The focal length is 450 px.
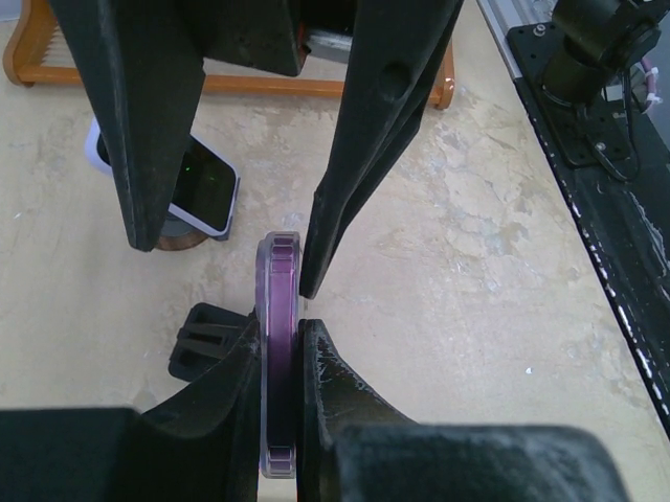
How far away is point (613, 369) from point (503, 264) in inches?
5.18

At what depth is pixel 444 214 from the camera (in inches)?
18.19

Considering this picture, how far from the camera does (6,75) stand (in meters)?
0.514

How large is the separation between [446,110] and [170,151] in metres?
0.420

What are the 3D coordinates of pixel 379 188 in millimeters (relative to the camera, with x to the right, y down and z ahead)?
(46, -65, 471)

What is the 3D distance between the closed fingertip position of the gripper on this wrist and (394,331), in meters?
0.278

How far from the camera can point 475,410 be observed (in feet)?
1.275

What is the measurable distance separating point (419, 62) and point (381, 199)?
363 mm

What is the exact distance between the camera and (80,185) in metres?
0.460

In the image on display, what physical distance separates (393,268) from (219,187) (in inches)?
7.21

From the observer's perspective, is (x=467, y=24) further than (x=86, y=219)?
Yes

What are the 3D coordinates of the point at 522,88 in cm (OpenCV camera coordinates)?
(21.7, -18.8, 52.8)

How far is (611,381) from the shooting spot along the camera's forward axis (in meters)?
0.404

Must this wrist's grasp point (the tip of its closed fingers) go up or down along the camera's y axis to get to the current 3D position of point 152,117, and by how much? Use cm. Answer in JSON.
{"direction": "up", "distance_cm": 6.9}

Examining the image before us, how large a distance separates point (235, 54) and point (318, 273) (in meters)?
0.083

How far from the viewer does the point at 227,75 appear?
0.498 m

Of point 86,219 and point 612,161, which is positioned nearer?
point 86,219

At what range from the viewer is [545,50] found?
53.9cm

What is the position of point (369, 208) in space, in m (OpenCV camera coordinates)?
(0.034, -0.043, 0.462)

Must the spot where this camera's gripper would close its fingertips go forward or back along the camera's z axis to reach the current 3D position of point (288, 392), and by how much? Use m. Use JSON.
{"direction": "back", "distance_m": 0.024}

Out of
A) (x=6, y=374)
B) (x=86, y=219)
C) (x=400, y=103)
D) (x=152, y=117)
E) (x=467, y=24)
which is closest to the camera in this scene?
(x=400, y=103)

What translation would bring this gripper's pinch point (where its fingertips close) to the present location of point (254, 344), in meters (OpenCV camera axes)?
(-0.007, -0.001, -0.027)

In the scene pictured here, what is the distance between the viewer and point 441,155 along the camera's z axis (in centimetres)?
49.1

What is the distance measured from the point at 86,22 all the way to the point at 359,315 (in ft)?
1.109

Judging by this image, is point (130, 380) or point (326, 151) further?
point (326, 151)

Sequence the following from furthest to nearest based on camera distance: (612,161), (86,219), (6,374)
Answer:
(612,161), (86,219), (6,374)

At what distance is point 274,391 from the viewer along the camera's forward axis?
0.124m
